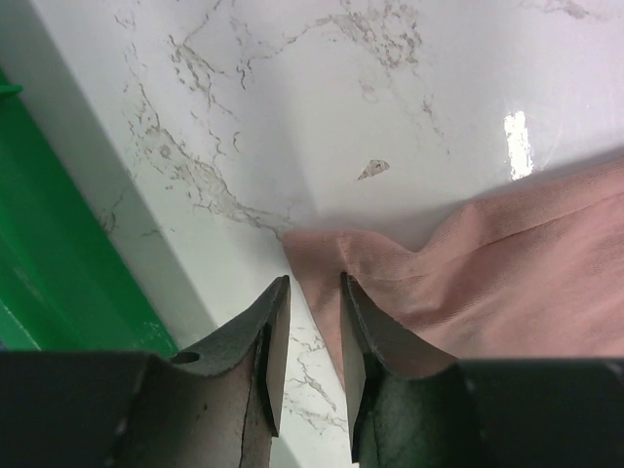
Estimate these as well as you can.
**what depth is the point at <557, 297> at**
15cm

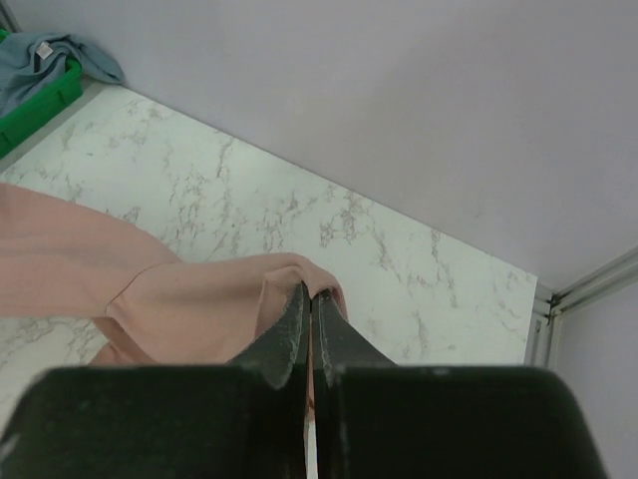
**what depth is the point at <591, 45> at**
40cm

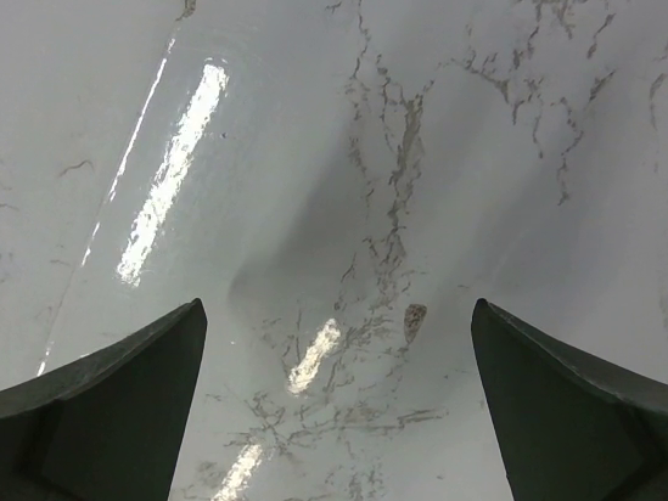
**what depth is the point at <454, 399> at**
17cm

